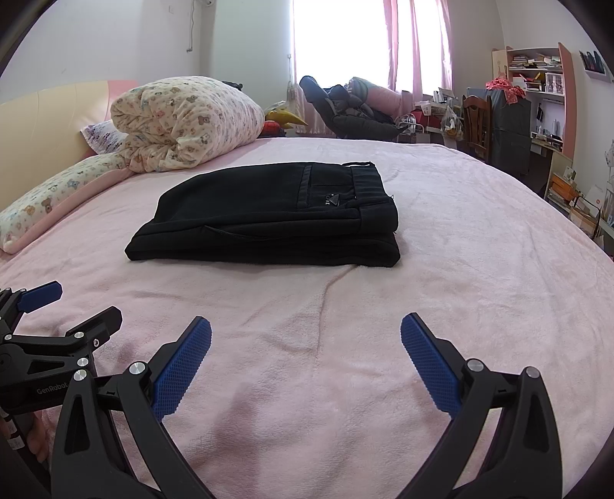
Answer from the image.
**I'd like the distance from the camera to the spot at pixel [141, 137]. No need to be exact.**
64 centimeters.

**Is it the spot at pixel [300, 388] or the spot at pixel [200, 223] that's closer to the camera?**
The spot at pixel [300, 388].

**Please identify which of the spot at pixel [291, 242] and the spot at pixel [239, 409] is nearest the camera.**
The spot at pixel [239, 409].

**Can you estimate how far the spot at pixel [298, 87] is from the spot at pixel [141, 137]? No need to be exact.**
182 centimeters.

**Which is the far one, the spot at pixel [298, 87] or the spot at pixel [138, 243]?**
The spot at pixel [298, 87].

